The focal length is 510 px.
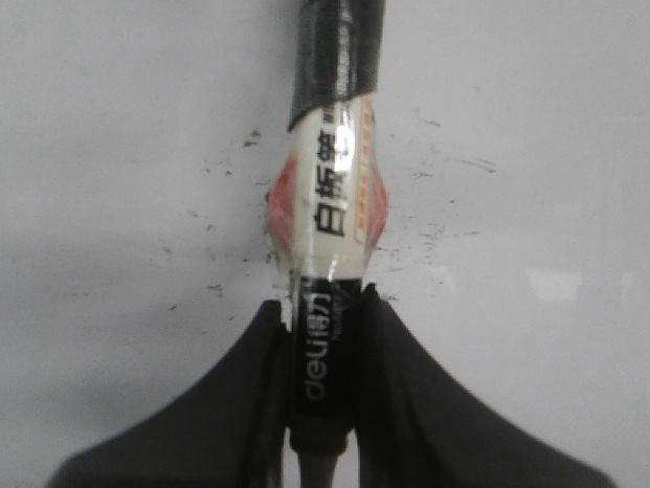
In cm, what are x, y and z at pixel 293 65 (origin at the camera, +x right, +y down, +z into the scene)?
(-0.9, -5.4, 15.3)

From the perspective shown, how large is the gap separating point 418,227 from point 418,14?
0.071 metres

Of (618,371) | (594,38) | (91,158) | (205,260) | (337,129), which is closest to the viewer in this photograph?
(337,129)

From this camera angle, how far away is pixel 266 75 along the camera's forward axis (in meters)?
0.155

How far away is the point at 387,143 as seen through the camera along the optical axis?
0.540 feet

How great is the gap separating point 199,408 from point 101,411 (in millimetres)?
202

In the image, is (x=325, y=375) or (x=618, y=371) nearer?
(x=325, y=375)

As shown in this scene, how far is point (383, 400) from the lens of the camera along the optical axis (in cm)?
8.6

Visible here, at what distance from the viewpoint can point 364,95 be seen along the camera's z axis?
10.6cm

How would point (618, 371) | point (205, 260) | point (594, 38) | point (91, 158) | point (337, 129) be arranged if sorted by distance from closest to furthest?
1. point (337, 129)
2. point (594, 38)
3. point (91, 158)
4. point (205, 260)
5. point (618, 371)

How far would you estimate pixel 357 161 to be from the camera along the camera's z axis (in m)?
0.106

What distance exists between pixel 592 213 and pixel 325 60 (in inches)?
4.71

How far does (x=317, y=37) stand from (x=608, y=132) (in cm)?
10.6

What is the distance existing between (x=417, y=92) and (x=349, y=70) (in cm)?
5.8

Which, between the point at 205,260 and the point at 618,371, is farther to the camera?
the point at 618,371

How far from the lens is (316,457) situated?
4.39 inches

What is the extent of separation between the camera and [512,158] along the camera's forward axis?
0.166 metres

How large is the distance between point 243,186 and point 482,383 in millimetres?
133

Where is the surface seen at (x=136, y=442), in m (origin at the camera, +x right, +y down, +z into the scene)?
(-0.023, 0.024, 0.065)

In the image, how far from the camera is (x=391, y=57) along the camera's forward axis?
150 millimetres

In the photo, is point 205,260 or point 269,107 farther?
point 205,260

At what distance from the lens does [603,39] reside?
144mm

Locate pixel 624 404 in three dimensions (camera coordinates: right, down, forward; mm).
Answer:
(130, 70, 228)
